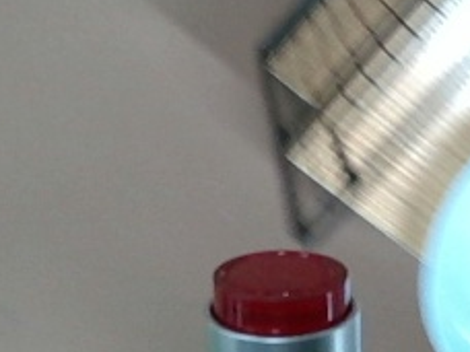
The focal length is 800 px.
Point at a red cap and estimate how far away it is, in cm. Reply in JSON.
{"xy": [281, 291], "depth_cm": 13.3}
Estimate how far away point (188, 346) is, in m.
0.58
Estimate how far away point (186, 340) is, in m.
0.58
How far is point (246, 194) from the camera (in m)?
0.54
